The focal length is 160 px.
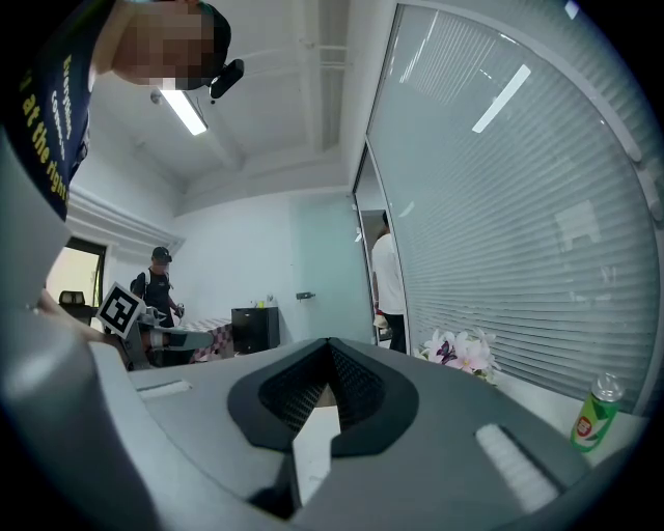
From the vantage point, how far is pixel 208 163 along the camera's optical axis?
6.825 ft

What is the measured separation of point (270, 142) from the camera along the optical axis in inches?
85.56

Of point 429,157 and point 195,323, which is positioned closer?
point 429,157

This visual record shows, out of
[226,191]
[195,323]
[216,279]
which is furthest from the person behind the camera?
[226,191]

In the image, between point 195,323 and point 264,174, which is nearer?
point 195,323

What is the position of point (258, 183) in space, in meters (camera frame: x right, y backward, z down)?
(-1.173, -2.256, -1.278)

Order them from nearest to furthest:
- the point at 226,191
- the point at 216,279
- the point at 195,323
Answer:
the point at 195,323 → the point at 216,279 → the point at 226,191

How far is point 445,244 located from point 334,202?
1743 millimetres

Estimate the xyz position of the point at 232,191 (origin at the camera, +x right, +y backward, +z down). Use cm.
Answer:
(-162.8, -222.3, -116.9)

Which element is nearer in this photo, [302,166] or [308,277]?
[308,277]

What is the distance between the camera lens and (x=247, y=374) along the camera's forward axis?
0.06m

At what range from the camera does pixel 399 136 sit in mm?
734

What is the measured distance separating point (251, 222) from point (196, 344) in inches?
85.98

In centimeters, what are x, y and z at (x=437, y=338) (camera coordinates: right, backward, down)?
(22.7, -27.8, 16.4)

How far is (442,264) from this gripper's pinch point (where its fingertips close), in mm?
708

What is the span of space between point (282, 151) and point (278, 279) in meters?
2.22

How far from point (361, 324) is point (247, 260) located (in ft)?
5.57

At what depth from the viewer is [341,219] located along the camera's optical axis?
205.0 centimetres

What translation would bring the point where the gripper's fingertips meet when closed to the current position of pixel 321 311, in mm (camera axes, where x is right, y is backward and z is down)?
(-118, -1770, 562)

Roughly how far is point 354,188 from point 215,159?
2.46 meters

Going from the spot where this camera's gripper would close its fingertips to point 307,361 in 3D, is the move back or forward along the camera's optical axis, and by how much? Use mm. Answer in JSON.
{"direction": "back", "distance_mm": 21}

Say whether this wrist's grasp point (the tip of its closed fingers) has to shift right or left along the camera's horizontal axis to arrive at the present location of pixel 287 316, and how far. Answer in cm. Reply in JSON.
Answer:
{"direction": "left", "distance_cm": 53.4}

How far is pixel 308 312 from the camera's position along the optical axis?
6.148ft

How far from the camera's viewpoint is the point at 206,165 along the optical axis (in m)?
2.11

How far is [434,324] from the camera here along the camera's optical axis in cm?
67.8

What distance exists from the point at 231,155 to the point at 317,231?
196.0cm

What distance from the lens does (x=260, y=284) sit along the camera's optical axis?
1.91 metres
